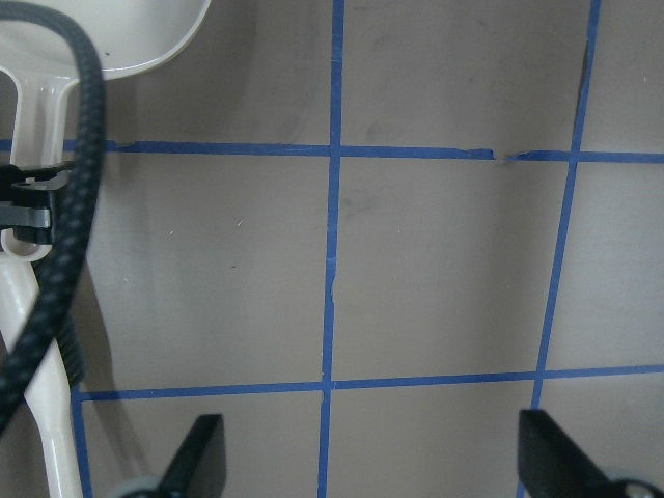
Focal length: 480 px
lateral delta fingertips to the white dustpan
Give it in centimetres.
left by 17.3

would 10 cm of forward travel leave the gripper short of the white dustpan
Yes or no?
Yes.

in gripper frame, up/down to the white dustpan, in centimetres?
up by 21.0

